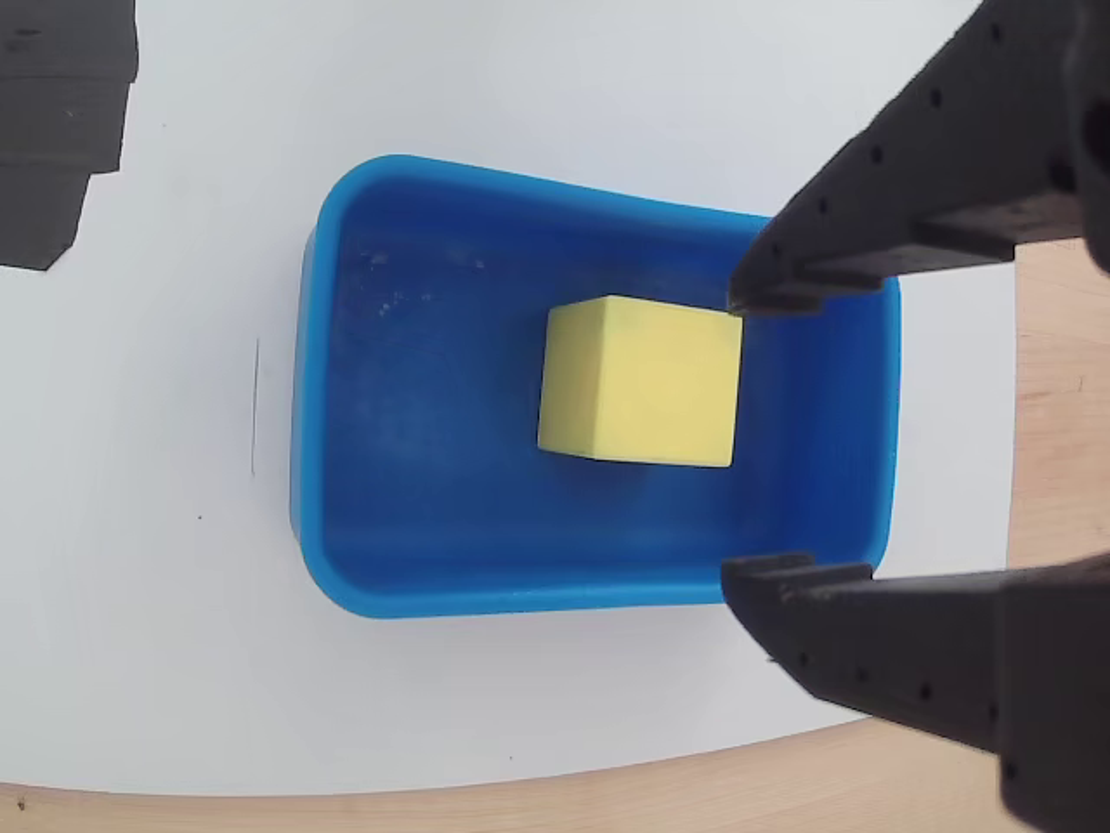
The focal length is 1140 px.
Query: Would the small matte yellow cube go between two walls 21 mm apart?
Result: No
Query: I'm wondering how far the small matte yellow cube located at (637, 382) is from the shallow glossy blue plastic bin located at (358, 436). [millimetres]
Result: ~62 mm
